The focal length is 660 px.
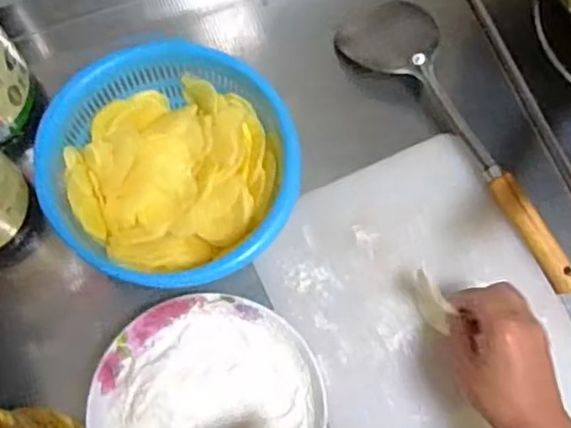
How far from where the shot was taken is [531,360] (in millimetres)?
485

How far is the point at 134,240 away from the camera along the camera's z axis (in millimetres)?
591

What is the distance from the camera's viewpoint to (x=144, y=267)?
581 mm

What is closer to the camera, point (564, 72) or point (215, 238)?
point (215, 238)

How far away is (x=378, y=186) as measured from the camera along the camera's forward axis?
63.5 cm

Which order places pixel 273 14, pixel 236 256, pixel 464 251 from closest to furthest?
pixel 236 256 → pixel 464 251 → pixel 273 14

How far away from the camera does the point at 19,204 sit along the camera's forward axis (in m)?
0.598

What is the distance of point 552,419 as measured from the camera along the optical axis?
0.466 meters

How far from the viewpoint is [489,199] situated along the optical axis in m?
0.629

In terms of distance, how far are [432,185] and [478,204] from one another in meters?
0.048

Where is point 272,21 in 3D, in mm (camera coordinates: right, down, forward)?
(-13, -204, 723)

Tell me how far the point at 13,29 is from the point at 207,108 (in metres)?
0.294

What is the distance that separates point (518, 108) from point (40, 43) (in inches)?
21.40

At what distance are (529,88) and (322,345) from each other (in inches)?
13.35

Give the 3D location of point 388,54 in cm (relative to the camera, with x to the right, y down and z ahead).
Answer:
(10.4, -15.9, 67.7)

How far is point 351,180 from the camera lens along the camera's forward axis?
635 millimetres

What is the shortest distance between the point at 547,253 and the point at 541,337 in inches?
5.21

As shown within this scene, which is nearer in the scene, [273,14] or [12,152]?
[12,152]

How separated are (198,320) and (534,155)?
36.6 centimetres

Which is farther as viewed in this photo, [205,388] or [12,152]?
[12,152]

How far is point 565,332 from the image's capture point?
1.951 feet

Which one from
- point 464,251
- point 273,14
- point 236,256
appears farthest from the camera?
point 273,14

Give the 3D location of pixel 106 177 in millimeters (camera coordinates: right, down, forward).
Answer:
(-160, -32, 600)
